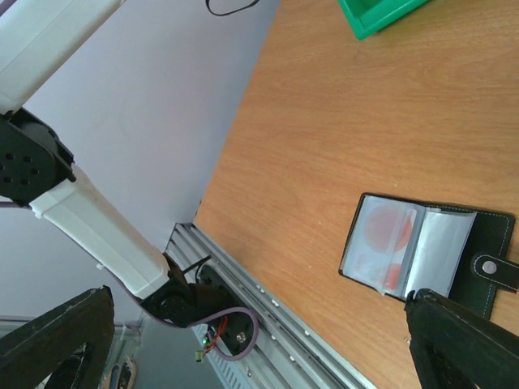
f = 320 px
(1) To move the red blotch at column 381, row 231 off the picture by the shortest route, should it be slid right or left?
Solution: Right.
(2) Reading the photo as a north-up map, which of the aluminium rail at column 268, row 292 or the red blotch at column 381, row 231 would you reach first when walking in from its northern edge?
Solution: The red blotch.
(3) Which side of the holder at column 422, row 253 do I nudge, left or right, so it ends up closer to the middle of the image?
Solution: Right.
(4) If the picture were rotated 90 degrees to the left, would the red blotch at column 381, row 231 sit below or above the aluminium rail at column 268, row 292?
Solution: Above.
